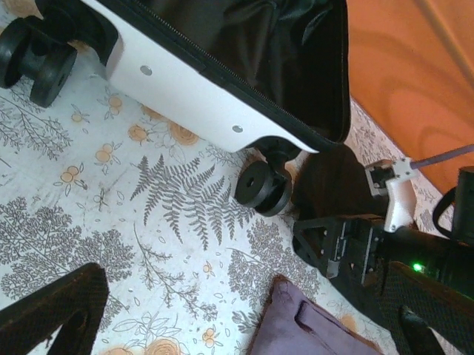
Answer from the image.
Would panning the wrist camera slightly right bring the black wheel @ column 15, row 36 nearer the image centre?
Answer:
no
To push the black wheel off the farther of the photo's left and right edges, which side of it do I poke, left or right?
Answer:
left
